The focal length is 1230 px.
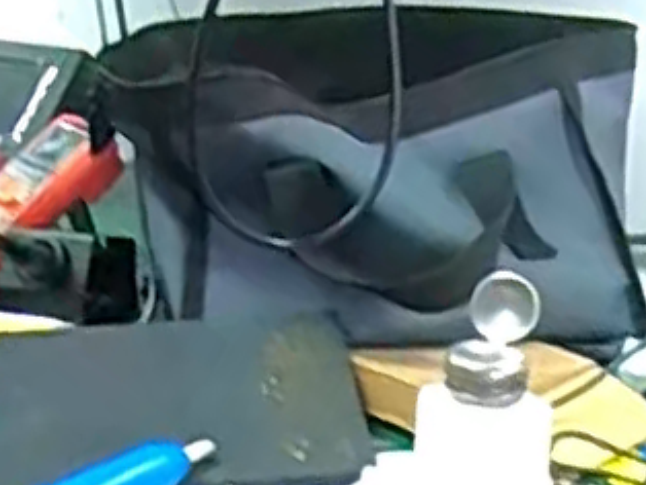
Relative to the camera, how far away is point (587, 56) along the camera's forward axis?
2.762ft

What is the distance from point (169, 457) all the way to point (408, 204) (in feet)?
0.836

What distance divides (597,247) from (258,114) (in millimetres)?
250

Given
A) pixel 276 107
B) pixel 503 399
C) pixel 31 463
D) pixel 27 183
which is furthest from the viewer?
pixel 27 183

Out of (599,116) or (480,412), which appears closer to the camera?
(480,412)

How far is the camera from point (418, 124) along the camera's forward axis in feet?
2.730

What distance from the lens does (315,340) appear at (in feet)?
2.467

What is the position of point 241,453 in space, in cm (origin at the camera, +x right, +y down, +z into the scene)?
(-4.5, 11.8, 69.1)

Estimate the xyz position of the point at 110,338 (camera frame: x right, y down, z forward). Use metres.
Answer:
(-0.133, 0.061, 0.788)

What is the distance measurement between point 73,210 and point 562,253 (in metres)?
0.423

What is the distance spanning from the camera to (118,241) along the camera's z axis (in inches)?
39.79

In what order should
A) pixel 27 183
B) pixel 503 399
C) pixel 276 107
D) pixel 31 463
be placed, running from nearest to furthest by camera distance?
pixel 503 399
pixel 31 463
pixel 276 107
pixel 27 183

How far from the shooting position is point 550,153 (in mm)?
829

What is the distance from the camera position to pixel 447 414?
0.598 metres

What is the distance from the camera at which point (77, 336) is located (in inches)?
30.72

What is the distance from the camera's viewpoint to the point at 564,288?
2.731 feet

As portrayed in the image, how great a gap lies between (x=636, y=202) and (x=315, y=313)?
0.404 meters

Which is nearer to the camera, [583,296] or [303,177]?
[303,177]

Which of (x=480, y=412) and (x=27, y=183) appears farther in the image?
(x=27, y=183)

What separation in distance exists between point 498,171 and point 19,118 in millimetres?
605

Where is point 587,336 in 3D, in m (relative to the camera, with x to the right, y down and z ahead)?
(0.184, 0.065, 0.842)

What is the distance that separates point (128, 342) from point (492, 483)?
288 mm

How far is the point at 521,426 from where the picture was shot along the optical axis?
0.594m
